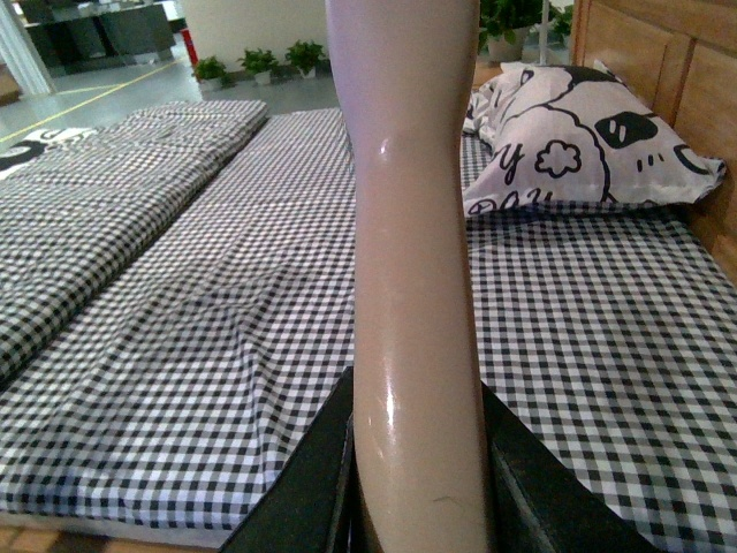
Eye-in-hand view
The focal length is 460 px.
**Question:** Please determine whether the wooden headboard seen at 645,47 is closer to the camera than the beige brush handle seen at 413,230. Write 1 for yes and 0 for no.
**Answer:** 0

**Question:** Compute the depth of the spot at 669,508 in camera coordinates. In metres, please. Just the number.
**Answer:** 0.413

**Question:** I want to know how far the spot at 621,25 is from the camera. In metres, please. Just the number.
**Answer:** 1.016

**Question:** How far away does the spot at 183,505 sit from the point where this was shot? In metres, please. Just the number.
**Answer:** 0.497

